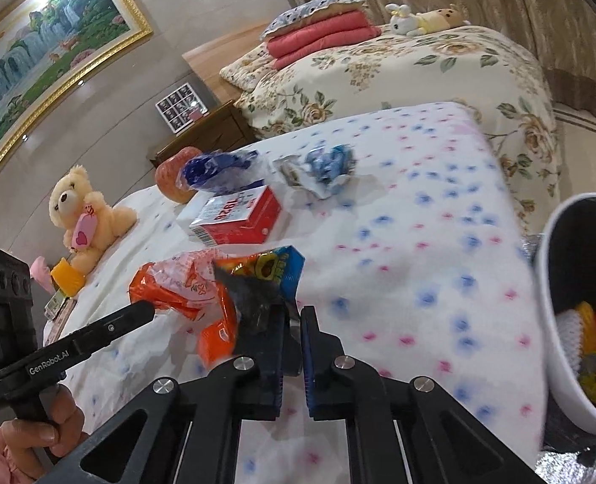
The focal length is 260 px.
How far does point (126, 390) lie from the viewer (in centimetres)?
16.9

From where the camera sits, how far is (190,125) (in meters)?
1.22

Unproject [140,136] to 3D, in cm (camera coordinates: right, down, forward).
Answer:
(-96.7, -66.1, 129.9)

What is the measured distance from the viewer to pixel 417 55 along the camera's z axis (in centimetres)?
59.7

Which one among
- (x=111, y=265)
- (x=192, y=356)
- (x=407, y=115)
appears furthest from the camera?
(x=111, y=265)

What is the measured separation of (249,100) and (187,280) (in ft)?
4.44

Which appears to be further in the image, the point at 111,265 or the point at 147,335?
the point at 111,265

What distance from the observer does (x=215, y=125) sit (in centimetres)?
124.3

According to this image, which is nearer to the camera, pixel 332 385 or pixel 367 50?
pixel 332 385

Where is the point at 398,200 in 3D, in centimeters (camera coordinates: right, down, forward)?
(7.8, -3.2, 19.0)

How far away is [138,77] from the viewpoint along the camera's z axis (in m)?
1.15

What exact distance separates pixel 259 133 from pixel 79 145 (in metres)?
1.12

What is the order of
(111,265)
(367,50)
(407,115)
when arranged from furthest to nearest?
(367,50), (111,265), (407,115)

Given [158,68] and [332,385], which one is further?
[158,68]

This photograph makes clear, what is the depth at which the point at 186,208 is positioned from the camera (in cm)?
30.0

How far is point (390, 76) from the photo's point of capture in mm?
682

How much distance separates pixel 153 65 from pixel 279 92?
92.6 centimetres

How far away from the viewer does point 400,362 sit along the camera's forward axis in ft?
0.37

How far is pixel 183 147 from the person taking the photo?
46.82 inches

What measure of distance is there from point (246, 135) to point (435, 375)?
1.47 meters

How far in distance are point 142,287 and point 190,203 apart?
0.529 feet

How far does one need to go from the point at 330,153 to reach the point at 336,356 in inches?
7.19

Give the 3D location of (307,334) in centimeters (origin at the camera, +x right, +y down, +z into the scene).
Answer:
(0.4, 3.5, 9.3)
